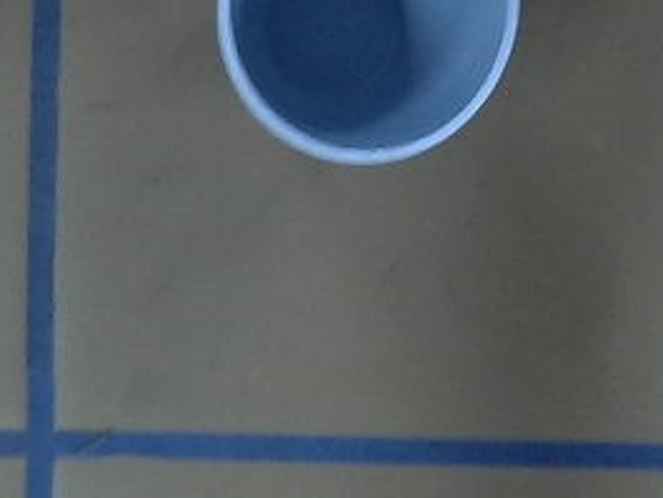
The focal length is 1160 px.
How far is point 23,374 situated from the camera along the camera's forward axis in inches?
16.04

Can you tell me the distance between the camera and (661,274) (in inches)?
16.82

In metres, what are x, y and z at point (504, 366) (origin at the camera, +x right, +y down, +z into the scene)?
(0.062, 0.042, 0.426)

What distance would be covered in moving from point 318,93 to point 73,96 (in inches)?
3.35

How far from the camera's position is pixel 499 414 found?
0.43 m

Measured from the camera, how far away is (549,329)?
0.43m

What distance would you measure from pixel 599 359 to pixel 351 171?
0.372ft

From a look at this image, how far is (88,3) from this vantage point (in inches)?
15.46

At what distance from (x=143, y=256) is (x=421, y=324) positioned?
102mm

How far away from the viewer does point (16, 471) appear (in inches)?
16.21

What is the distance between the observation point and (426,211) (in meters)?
0.41

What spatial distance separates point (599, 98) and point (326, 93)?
0.10 metres

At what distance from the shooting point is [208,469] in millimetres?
419

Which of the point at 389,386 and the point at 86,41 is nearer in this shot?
the point at 86,41

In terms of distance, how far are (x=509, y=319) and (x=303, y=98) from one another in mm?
109

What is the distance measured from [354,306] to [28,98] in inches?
5.34

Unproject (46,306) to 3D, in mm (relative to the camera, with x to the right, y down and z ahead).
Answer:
(-101, 20, 405)

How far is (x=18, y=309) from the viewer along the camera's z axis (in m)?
0.40

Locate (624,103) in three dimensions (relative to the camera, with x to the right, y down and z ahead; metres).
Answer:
(0.103, -0.051, 0.417)

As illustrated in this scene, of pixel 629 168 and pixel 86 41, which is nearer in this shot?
pixel 86 41
